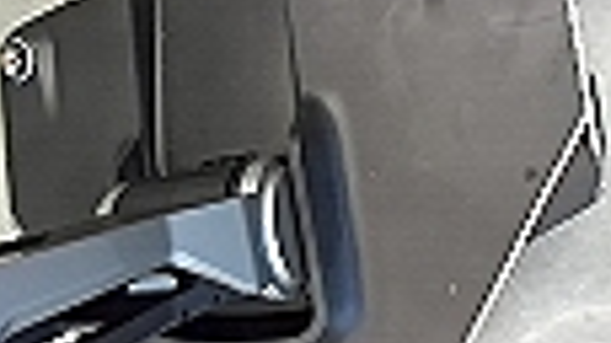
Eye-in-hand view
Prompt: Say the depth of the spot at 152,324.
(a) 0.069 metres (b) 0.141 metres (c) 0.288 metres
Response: (c)

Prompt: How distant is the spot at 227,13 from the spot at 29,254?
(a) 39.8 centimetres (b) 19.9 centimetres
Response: (a)

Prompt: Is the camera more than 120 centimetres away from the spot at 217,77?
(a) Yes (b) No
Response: (b)

